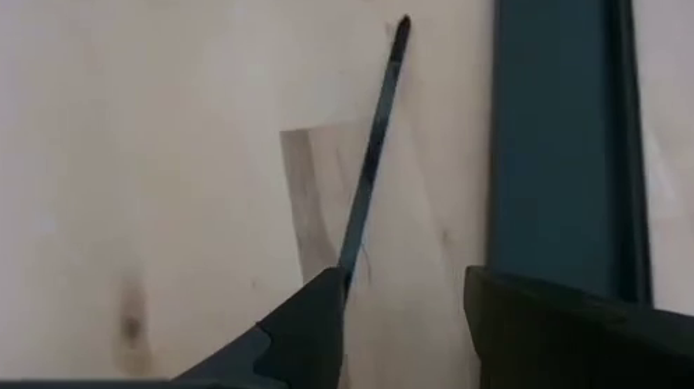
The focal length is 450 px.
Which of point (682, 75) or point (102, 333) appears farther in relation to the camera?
point (682, 75)

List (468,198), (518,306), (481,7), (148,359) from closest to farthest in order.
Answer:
(518,306) → (148,359) → (468,198) → (481,7)

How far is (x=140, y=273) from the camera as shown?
0.444 feet

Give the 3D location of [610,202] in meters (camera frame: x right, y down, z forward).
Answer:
(0.090, 0.003, 0.150)

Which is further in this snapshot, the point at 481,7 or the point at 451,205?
the point at 481,7

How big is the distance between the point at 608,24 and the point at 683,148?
0.180ft

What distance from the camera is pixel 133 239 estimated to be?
13.8 cm

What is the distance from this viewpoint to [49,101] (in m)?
0.150

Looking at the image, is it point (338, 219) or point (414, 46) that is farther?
point (414, 46)

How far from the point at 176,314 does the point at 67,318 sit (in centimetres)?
3.0

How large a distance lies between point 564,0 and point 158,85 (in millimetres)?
154

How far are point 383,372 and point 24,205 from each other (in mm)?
120

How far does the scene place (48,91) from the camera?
0.151 m

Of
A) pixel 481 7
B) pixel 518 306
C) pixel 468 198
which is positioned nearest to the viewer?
pixel 518 306

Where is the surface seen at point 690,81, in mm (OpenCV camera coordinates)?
(131, -43, 168)

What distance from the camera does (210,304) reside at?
0.134 meters

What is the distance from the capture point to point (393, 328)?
0.135 metres

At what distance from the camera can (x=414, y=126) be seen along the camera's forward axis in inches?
6.11

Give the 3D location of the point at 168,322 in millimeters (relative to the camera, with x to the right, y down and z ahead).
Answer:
(-52, 37, 132)

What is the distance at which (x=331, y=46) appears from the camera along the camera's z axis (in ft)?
0.534

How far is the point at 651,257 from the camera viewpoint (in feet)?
0.480

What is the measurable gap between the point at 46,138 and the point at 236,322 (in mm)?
85

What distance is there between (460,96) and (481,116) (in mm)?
10
